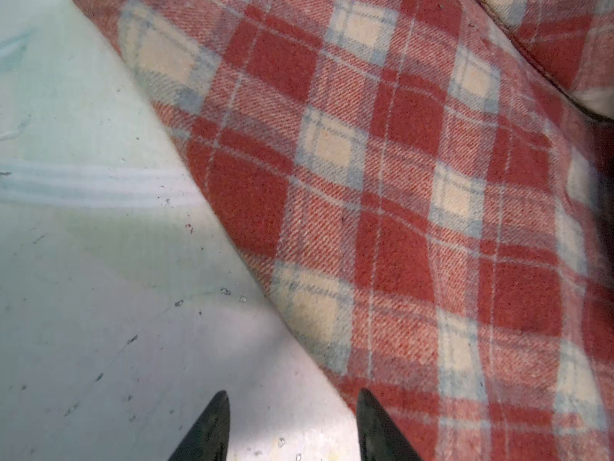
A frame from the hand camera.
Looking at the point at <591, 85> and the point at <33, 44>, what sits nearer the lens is the point at <33, 44>.
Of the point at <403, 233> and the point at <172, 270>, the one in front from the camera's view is the point at <172, 270>.
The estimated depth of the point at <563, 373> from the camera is 6.3 inches.
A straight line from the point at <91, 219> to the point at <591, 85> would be 15.0 inches long.
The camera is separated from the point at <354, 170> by 6.0 inches.
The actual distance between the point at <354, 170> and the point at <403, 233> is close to 1.7 inches.
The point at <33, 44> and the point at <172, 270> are 4.8 inches apart.
